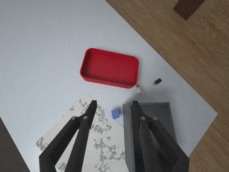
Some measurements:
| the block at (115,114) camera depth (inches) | 11.2 |
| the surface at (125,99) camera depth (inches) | 12.8 |
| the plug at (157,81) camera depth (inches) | 13.7 |
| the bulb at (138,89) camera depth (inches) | 12.5 |
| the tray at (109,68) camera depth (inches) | 13.7 |
